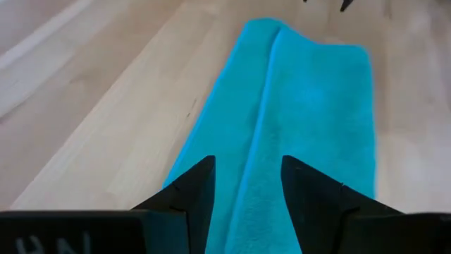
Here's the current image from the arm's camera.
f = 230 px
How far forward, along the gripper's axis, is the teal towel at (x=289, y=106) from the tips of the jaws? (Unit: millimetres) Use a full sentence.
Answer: In the gripper's forward direction, the gap from the tips to the teal towel at (x=289, y=106) measures 136 millimetres.
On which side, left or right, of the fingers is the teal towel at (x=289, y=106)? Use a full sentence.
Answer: The lateral correction needed for the teal towel at (x=289, y=106) is to the right.
